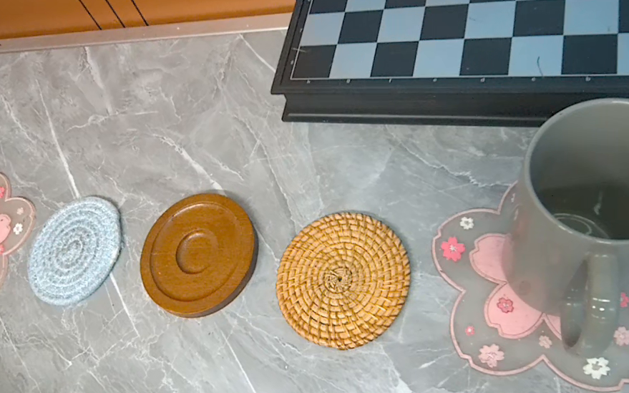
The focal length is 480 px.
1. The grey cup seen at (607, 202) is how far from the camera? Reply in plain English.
The range from the camera to the grey cup seen at (607, 202) is 32.5cm.
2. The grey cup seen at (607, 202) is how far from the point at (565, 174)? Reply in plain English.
The point at (565, 174) and the grey cup seen at (607, 202) are 3.8cm apart.
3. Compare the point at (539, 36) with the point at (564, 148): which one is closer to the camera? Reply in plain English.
Of the two, the point at (539, 36) and the point at (564, 148), the one nearest the camera is the point at (564, 148).
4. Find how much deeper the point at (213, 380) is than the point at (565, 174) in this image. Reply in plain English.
The range offset of the point at (213, 380) beyond the point at (565, 174) is 5.4cm.
